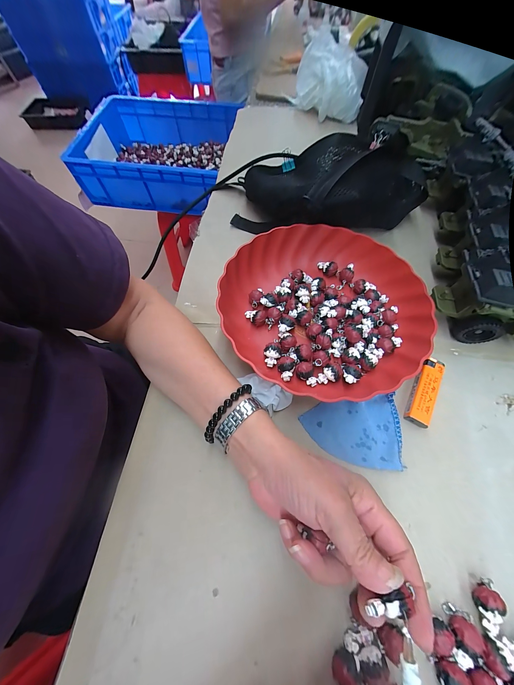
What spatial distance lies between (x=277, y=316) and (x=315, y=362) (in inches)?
2.93

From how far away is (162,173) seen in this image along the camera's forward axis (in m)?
0.667

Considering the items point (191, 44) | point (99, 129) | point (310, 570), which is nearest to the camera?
point (310, 570)

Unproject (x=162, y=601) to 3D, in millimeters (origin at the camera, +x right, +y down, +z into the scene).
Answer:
(-79, 219, 201)

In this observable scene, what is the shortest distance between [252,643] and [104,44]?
2469mm

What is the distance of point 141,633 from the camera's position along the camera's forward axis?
19.3 cm

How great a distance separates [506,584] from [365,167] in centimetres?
45.7

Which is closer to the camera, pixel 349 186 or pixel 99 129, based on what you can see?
pixel 349 186

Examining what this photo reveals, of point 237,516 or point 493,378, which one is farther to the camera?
point 493,378

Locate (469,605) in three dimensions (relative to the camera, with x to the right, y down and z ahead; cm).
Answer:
(17.8, 22.0, 20.0)

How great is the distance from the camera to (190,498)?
0.235m

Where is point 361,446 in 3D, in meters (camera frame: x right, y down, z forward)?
(0.108, 0.107, 0.247)

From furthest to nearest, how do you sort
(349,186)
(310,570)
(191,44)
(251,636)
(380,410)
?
(191,44), (349,186), (380,410), (251,636), (310,570)

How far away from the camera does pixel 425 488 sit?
0.236 metres

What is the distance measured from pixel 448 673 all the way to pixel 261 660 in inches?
5.43

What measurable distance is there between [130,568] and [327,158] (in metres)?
0.543

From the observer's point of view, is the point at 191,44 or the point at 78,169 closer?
the point at 78,169

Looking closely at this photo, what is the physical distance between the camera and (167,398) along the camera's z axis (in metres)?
0.264

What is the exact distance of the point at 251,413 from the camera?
0.214m

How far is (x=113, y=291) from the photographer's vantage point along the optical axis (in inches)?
8.72

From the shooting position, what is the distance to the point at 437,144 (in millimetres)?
435

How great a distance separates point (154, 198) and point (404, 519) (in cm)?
92.8

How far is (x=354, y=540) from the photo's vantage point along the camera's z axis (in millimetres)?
157
